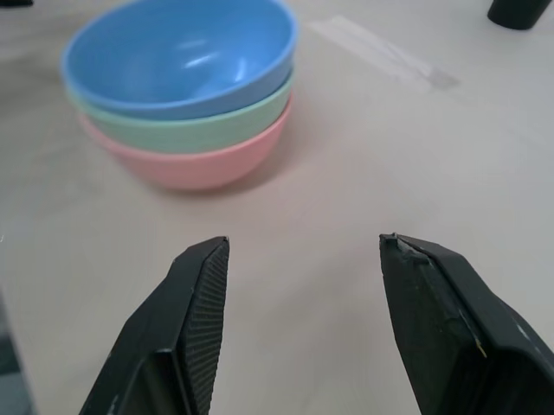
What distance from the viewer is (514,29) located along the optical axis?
0.438m

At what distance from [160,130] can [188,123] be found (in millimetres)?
15

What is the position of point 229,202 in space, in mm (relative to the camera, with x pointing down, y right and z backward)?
(-3, -29, -234)

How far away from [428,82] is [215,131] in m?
0.268

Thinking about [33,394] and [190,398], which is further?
[33,394]

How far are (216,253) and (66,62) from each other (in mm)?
171

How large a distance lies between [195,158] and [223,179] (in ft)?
0.089

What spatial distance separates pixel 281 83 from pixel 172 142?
7.3 cm

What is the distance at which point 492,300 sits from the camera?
2.48 inches

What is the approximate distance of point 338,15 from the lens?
1.421 ft

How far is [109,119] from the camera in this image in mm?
178

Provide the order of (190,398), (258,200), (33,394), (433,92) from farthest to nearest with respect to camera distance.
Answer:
1. (433,92)
2. (258,200)
3. (33,394)
4. (190,398)

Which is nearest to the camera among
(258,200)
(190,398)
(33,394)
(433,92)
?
(190,398)

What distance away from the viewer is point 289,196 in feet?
0.783

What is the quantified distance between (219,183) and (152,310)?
6.11 inches

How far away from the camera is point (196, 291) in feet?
0.226

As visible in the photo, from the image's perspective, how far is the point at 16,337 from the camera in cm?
18.0

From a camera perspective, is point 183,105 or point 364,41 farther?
point 364,41

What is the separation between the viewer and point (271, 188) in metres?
0.241

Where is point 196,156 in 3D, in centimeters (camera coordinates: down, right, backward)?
(-2.9, -4.3, -19.2)

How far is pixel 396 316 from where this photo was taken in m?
0.089

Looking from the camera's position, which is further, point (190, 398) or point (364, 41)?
point (364, 41)

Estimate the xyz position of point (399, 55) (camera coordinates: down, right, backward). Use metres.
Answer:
(-0.170, 0.142, -0.382)
